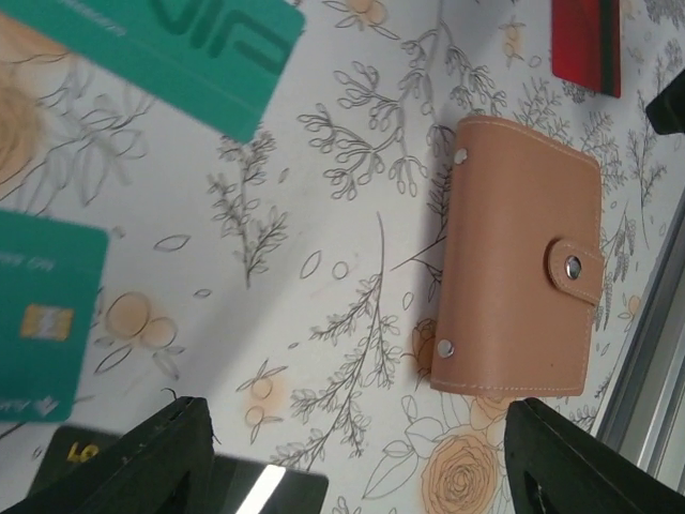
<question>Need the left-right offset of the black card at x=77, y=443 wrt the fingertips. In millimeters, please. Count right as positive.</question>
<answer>-77</answer>
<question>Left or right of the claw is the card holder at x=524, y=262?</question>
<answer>right</answer>
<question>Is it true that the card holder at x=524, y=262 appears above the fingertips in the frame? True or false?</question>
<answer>True.</answer>
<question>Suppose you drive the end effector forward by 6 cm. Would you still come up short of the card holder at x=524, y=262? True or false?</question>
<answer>True.</answer>
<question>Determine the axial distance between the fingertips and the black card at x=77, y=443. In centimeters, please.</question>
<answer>1.9</answer>
